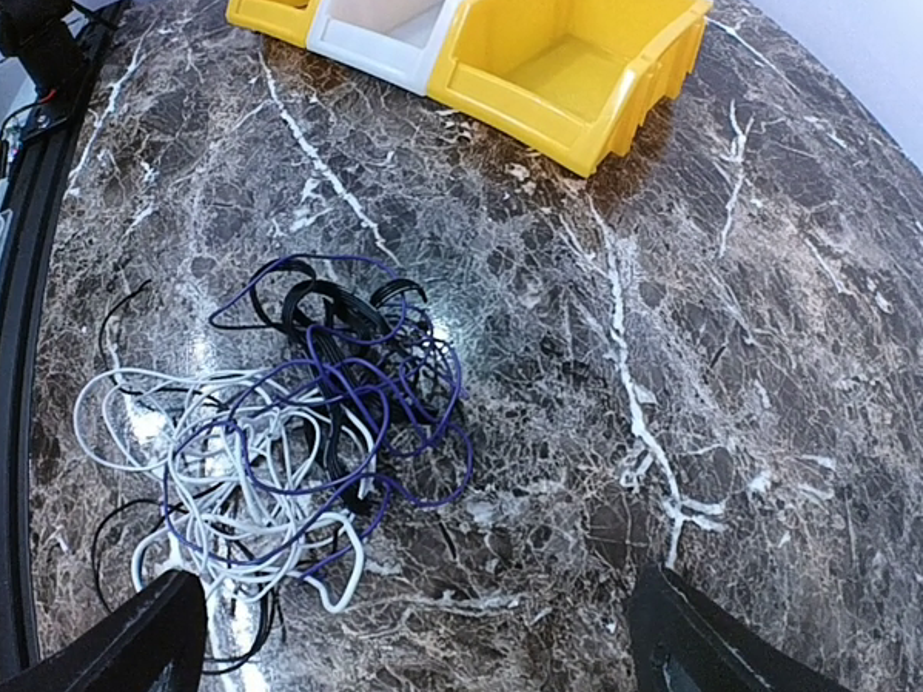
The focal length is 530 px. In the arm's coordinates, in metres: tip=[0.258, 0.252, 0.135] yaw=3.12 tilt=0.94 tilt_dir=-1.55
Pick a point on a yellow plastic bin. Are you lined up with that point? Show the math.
Yellow plastic bin: pixel (561, 56)
Where the gripper would land if lowered straight down: (436, 604)
Error right in the picture ≈ 0.106 m
Error up in the picture ≈ 0.368 m
Picture right, in the arm's axes = (cos(yaw), sin(yaw)) = (cos(3.12), sin(3.12)) = (-1.000, 0.022)
Picture up, in the arm's axes = (-sin(yaw), cos(yaw)) = (-0.022, -1.000)
Move = error right × picture right + error up × picture up = 0.106 × (-1.000, 0.022) + 0.368 × (-0.022, -1.000) = (-0.114, -0.366) m
New position = tip + move = (0.258, 0.252) + (-0.114, -0.366) = (0.144, -0.114) m
Length of the move = √((-0.114)² + (-0.366)²) = 0.383 m
Lined up (within 0.02 m)? 0.383 ≥ 0.02, so no
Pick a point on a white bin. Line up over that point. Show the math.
White bin: pixel (384, 20)
Where the gripper would land if lowered straight down: (436, 604)
Error right in the picture ≈ -0.034 m
Error up in the picture ≈ 0.414 m
Picture right, in the arm's axes = (cos(yaw), sin(yaw)) = (cos(3.12), sin(3.12)) = (-1.000, 0.022)
Picture up, in the arm's axes = (-sin(yaw), cos(yaw)) = (-0.022, -1.000)
Move = error right × picture right + error up × picture up = -0.034 × (-1.000, 0.022) + 0.414 × (-0.022, -1.000) = (0.025, -0.415) m
New position = tip + move = (0.258, 0.252) + (0.025, -0.415) = (0.283, -0.163) m
Length of the move = √(0.025² + (-0.415)²) = 0.416 m
Lined up to begin with (within 0.02 m)? 0.416 ≥ 0.02, so no
